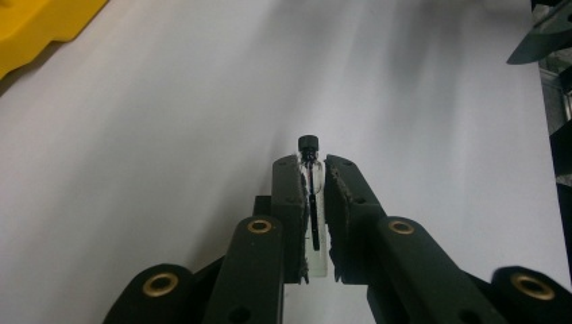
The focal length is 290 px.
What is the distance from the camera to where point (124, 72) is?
0.504 feet

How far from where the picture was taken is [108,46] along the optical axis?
15.9cm

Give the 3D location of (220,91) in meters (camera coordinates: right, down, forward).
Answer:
(-0.035, -0.038, 0.157)

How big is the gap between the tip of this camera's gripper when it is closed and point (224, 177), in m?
0.05

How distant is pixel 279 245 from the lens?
0.06 m

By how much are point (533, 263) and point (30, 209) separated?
9.01 inches

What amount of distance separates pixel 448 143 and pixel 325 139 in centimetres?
7.1

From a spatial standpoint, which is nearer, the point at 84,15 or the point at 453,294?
the point at 453,294

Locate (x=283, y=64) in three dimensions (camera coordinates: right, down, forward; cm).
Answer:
(-0.1, -5.7, 17.0)

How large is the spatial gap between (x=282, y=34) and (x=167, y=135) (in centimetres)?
9.3

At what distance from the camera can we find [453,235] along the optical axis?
0.464ft

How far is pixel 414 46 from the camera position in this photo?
0.623 ft

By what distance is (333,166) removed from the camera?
0.10 meters

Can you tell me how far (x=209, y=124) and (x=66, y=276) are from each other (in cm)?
8.6

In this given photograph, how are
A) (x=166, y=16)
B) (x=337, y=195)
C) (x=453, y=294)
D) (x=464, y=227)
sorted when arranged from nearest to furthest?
1. (x=453, y=294)
2. (x=337, y=195)
3. (x=464, y=227)
4. (x=166, y=16)

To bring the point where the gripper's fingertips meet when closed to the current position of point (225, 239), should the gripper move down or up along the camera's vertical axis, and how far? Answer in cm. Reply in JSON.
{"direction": "down", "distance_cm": 2.6}

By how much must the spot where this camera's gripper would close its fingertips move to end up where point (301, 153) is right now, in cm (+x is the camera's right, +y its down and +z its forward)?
(-0.4, -1.0, -1.4)

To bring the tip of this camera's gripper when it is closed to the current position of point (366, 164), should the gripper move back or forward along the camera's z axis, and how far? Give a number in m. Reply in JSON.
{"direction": "forward", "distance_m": 0.037}

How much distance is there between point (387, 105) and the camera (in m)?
0.17

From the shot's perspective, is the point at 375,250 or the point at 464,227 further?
the point at 464,227

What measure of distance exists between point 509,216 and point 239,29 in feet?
0.59

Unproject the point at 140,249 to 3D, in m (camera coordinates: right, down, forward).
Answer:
(-0.060, 0.036, 0.121)

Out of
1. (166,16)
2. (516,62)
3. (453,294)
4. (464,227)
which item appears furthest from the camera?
(166,16)

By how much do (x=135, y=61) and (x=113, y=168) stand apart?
0.06 m

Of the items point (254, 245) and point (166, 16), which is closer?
point (254, 245)

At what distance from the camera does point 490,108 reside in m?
0.18

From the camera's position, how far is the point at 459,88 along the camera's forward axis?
180mm
